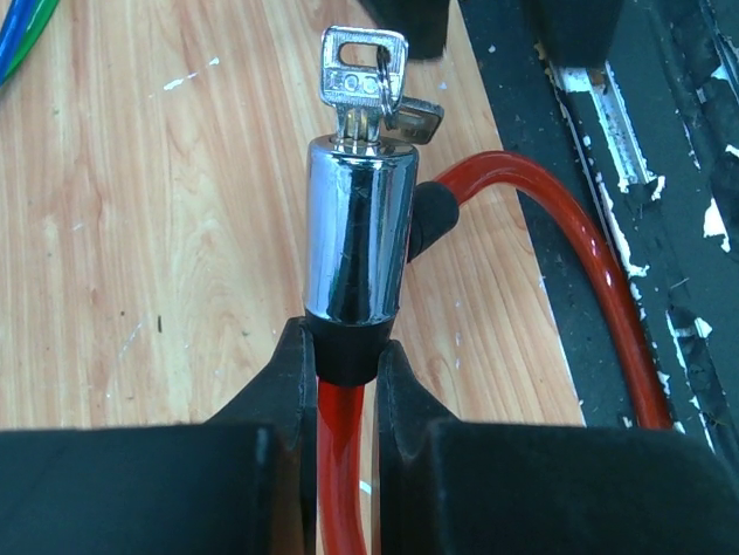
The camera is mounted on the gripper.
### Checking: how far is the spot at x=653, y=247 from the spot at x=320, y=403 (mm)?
Approx. 183 millimeters.

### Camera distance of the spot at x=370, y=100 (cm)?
Approx. 10.6 centimeters.

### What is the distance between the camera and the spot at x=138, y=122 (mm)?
Approx. 323 millimeters.

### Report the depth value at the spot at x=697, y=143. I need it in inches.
Approx. 8.5 inches.

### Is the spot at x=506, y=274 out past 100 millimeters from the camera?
Yes.

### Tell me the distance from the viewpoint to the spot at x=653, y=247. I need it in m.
Approx. 0.216 meters.

